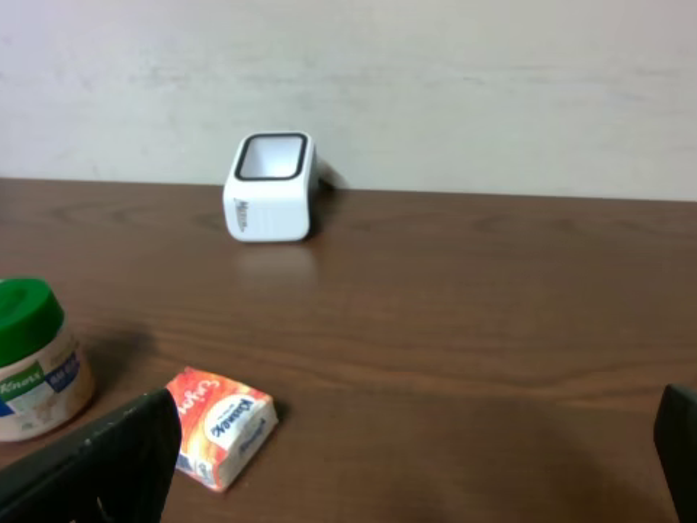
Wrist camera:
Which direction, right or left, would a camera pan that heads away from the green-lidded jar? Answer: right
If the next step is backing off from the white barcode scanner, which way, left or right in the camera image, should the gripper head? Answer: right
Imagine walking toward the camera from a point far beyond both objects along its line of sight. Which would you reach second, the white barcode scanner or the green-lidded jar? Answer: the green-lidded jar
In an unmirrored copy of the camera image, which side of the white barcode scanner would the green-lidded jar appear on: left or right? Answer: left
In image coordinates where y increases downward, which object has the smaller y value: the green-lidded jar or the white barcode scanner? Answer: the white barcode scanner
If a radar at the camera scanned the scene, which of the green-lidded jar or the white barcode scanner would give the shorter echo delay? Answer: the green-lidded jar
